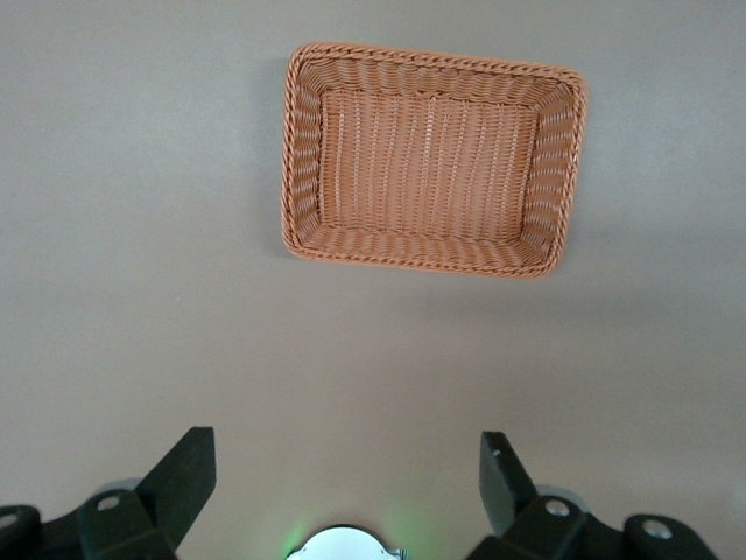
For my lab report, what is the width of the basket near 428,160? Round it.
13 inches
